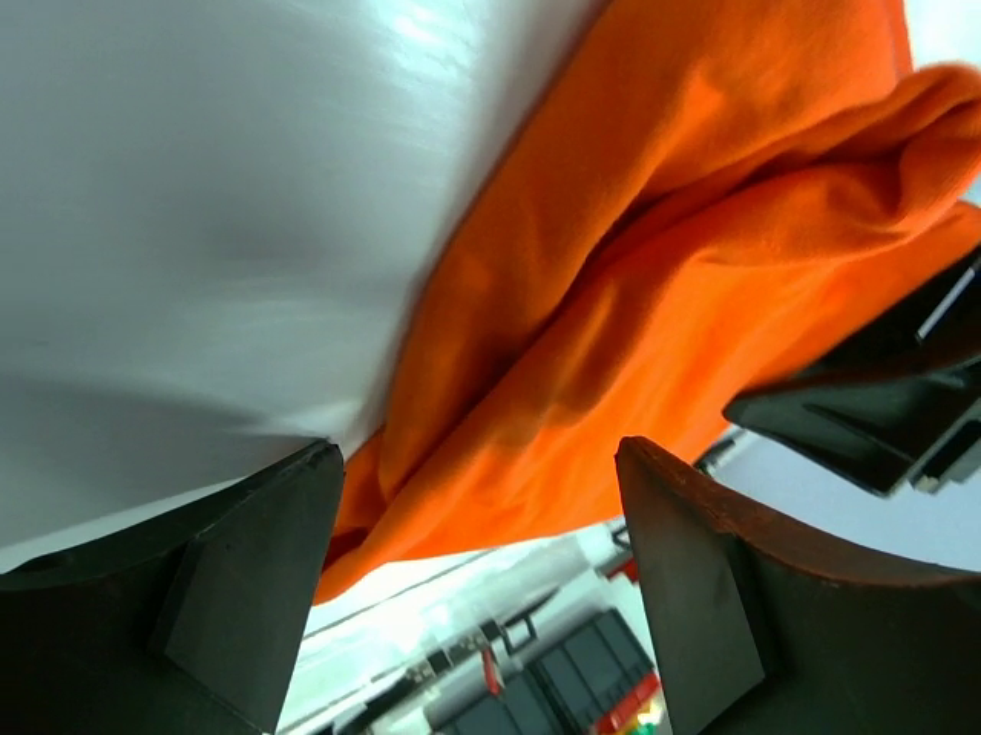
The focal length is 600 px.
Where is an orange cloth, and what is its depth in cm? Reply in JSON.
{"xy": [738, 176], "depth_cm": 10.8}
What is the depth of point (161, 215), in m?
0.073
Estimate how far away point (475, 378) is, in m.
0.136
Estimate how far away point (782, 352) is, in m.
0.256
